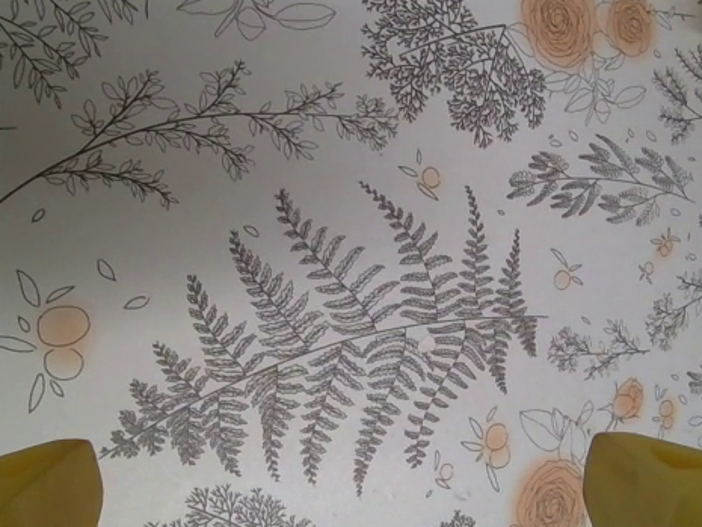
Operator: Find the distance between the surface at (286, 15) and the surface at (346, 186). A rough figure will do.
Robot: 6 cm
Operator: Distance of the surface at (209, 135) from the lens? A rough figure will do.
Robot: 17 cm
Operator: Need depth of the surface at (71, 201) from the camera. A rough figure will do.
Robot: 15 cm
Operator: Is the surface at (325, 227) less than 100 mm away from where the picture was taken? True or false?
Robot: false
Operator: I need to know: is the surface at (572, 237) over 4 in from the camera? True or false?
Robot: true
